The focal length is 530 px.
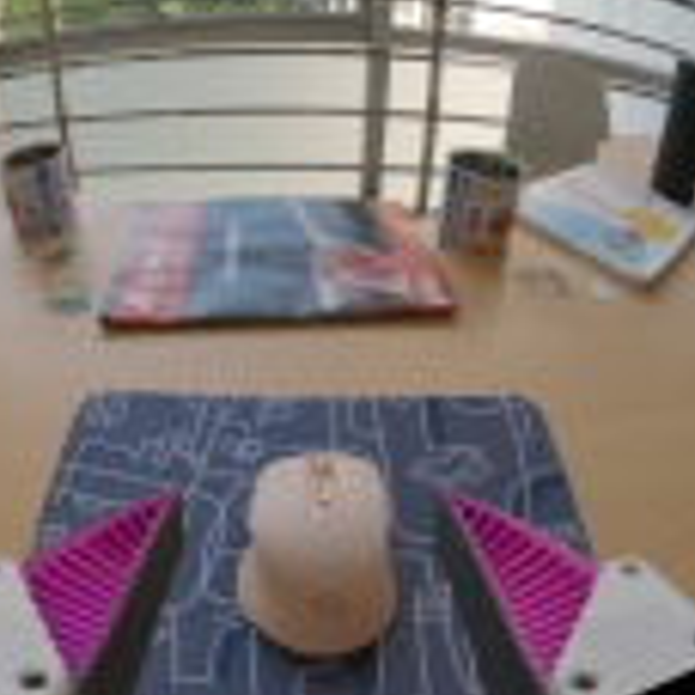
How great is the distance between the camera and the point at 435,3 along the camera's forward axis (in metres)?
1.49

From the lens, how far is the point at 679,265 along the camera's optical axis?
521 millimetres

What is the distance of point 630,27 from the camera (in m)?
1.61

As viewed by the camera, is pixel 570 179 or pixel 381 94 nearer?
pixel 570 179

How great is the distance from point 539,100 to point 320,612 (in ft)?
4.73

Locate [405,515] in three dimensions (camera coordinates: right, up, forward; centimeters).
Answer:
(3.2, -9.1, 28.0)

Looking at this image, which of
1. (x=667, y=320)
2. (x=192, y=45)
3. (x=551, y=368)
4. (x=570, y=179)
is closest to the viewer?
(x=551, y=368)

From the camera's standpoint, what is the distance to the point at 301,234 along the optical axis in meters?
0.50

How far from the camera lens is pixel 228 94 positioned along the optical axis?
66.22 inches

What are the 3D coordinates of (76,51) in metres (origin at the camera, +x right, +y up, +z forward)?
(-0.957, 1.045, 1.507)

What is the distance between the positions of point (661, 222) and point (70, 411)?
669 millimetres

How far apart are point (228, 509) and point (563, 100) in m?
1.46

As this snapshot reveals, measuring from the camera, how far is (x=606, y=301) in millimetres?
452

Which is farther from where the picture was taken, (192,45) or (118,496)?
(192,45)

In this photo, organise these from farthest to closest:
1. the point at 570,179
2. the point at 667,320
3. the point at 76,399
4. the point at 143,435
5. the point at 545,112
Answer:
the point at 545,112 > the point at 570,179 > the point at 667,320 > the point at 76,399 > the point at 143,435

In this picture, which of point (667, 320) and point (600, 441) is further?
point (667, 320)

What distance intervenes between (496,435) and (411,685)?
166 millimetres

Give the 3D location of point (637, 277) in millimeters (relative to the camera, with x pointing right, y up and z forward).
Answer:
(289, 63, 470)

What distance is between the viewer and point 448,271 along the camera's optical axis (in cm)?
47.1

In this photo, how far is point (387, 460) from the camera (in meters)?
0.31

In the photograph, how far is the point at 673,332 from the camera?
1.387 feet

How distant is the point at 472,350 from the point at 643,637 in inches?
12.75

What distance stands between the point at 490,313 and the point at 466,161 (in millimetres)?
158
